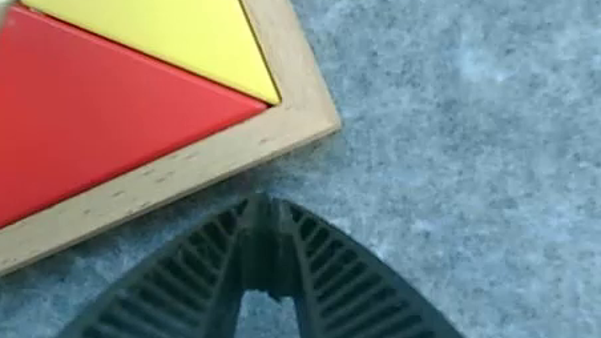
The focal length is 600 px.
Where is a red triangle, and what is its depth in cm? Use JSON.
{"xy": [69, 109], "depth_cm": 13.8}
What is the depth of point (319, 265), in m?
0.106
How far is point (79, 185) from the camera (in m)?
0.136
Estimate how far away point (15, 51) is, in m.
0.142
